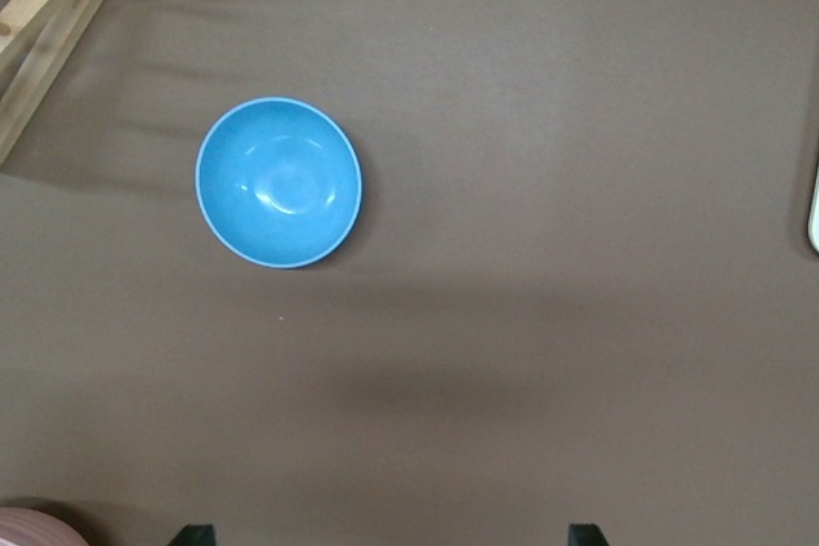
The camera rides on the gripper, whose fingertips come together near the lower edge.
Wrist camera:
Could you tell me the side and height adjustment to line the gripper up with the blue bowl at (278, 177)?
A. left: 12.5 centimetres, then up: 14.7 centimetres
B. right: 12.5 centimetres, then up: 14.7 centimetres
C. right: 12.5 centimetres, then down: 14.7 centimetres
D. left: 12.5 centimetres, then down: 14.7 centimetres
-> A.
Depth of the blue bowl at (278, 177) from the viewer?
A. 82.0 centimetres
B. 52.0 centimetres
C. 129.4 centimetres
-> B.
